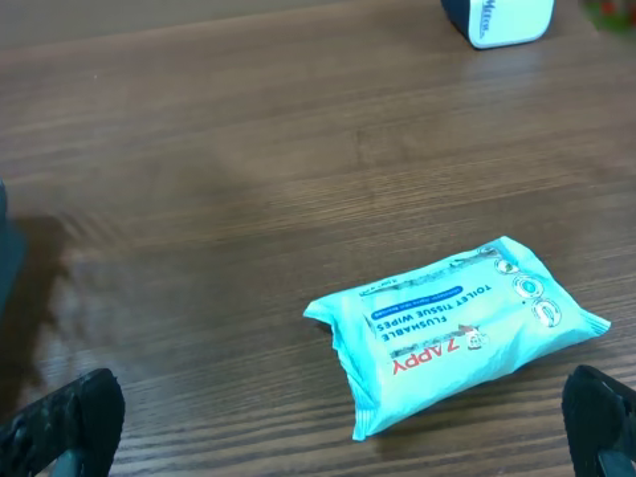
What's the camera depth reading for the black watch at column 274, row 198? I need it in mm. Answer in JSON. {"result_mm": null}
Find the distance between the spot at pixel column 414, row 168 and the wipes pack at column 457, row 333. I need it in mm. Answer in JSON. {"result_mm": 162}
Guess how far the scale at column 263, row 341 is from the lens. I need it in mm. Answer in JSON. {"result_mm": null}
